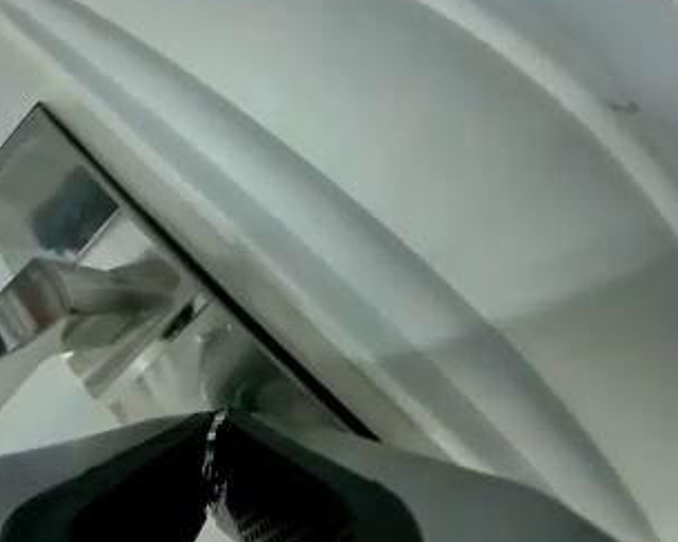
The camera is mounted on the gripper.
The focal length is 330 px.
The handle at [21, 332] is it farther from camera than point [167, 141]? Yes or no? No.
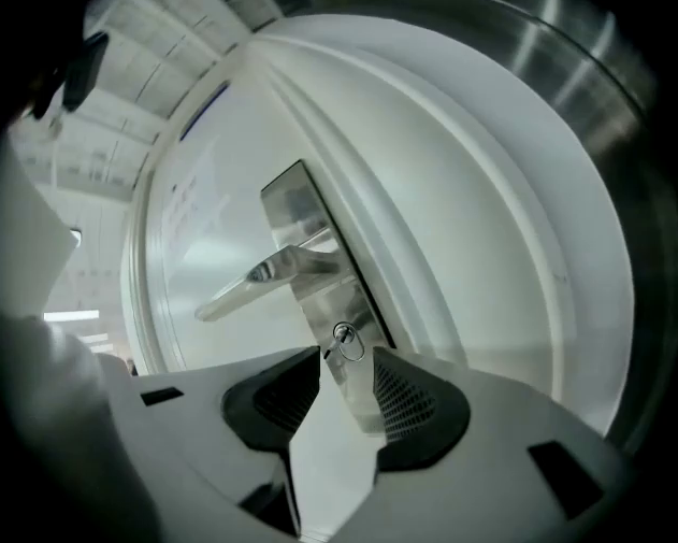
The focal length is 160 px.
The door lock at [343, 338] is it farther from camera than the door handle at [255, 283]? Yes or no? Yes.
